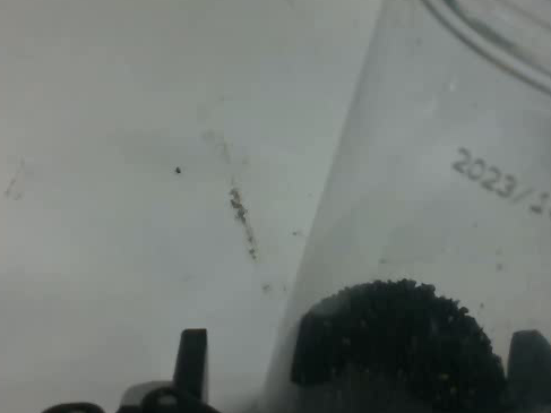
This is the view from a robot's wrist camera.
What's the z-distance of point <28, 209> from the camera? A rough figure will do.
27 cm

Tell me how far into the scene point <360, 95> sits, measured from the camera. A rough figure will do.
36 cm

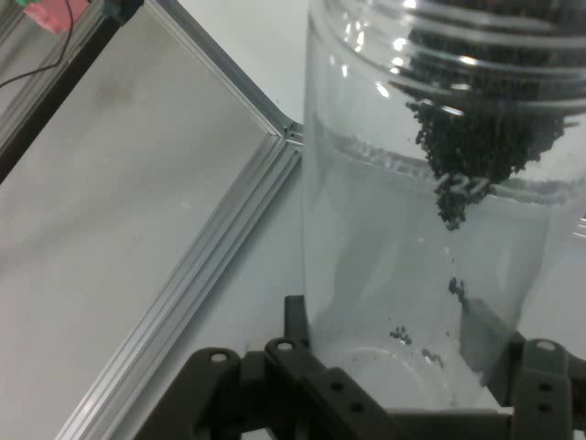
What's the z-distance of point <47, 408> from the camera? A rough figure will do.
114 cm

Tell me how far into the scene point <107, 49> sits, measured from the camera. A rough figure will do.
202 cm

